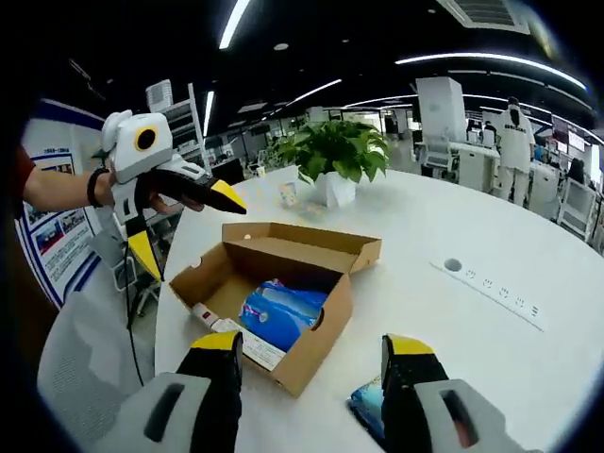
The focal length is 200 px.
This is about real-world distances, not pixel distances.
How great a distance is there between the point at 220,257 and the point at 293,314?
0.237m

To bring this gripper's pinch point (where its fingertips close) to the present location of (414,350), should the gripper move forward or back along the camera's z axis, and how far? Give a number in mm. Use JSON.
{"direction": "back", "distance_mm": 49}

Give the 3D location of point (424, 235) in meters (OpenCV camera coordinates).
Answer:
(0.277, -0.019, 0.439)

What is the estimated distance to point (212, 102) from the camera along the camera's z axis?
331.2 cm

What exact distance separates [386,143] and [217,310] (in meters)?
0.658

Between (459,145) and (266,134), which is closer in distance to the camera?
(459,145)

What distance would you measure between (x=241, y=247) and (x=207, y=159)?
1951mm

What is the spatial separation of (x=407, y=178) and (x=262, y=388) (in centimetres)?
98.6

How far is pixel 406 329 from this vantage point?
0.247 m

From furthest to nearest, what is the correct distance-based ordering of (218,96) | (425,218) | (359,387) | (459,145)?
(218,96) > (459,145) > (425,218) > (359,387)

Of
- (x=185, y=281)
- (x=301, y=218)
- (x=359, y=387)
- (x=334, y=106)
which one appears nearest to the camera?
(x=359, y=387)

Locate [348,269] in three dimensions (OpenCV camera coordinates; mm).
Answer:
(50, 36, 270)

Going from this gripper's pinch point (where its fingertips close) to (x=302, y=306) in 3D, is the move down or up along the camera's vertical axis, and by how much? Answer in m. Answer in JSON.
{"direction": "down", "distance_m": 0.029}

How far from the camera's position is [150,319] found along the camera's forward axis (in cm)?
134.2

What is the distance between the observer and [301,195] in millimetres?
864

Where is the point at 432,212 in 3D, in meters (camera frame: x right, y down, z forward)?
(0.371, -0.094, 0.530)

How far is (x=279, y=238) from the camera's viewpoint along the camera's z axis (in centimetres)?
50.6

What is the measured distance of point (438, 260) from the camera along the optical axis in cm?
35.2

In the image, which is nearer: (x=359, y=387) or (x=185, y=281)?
(x=359, y=387)

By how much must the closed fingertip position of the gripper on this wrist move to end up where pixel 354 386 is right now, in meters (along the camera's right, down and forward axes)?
(0.040, 0.120, 0.067)

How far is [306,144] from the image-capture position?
57.8 cm

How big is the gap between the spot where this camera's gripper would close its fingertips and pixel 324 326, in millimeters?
94

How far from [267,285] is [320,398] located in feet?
0.613

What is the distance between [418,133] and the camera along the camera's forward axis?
4153 mm

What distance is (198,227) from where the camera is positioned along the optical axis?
0.804m

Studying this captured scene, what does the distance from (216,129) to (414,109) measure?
602.9 cm
